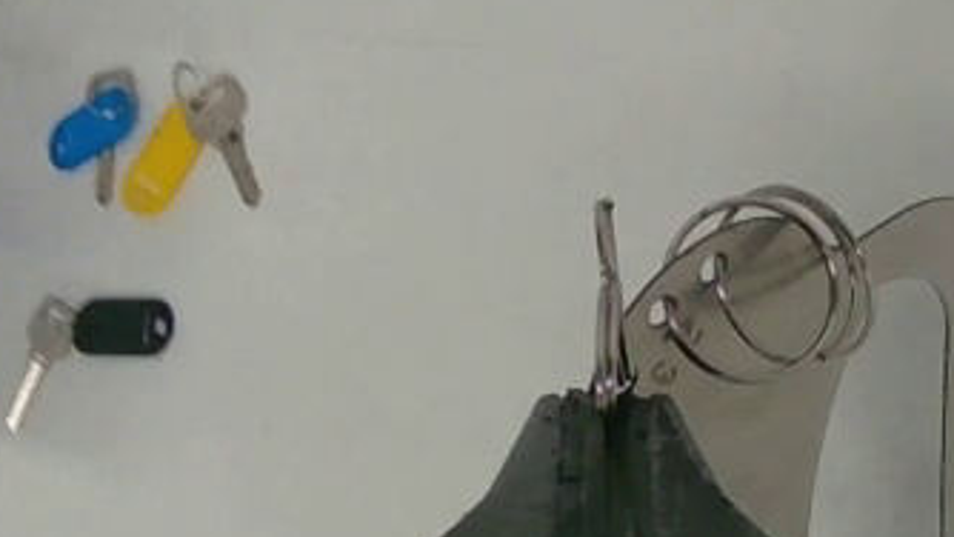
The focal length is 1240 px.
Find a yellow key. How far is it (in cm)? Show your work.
Pixel: (169, 155)
Edges: (135, 212), (188, 124)
Size in the image = sqrt((188 - 135)^2 + (212 - 124)^2) = 103 px
Real size ≈ 4.0 cm
Depth = focal length * real size / size in the image = 1240 * 4.0 / 103 = 48.2 cm
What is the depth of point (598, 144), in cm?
39.1
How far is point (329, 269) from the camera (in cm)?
42.7
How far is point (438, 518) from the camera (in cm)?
39.5
